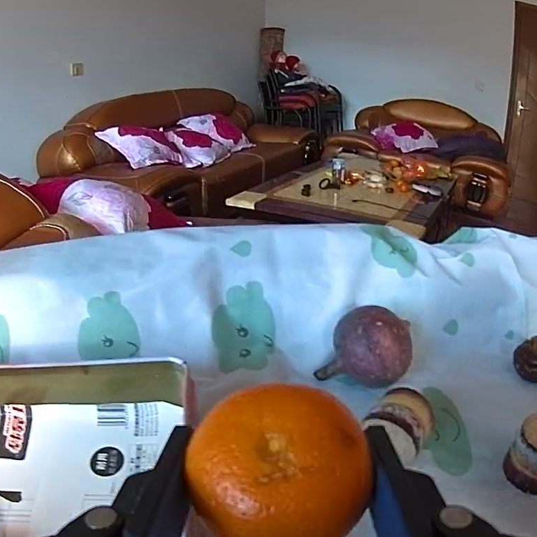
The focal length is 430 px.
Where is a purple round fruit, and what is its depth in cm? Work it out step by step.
Location: (371, 345)
Edge pixels: (333, 339), (413, 353)
Apparent span = √((413 - 333)² + (353 - 339)²) = 81 px
Physical span ≈ 4.8 cm
Distance from the camera = focal length · physical span / apparent span = 430 · 4.8 / 81 = 25.5 cm
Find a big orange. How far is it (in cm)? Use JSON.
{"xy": [279, 471], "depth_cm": 8.8}
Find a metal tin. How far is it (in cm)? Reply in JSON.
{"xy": [28, 372], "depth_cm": 19.8}
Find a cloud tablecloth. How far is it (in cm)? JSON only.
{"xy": [166, 300], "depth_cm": 26.6}
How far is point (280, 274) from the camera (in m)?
0.28
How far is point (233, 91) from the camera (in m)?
3.64
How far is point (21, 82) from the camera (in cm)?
182.5
